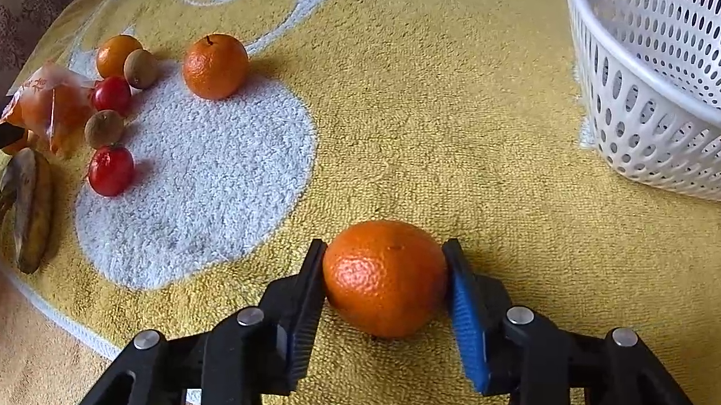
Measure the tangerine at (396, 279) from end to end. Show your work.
Actual size ~ 3.6 cm
Opposite edges: (324, 279), (447, 279)
Size in the image = 447 - 324 = 123 px
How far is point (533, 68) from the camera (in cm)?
18.8
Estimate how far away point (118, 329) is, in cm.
10.9
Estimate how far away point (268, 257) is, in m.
0.13
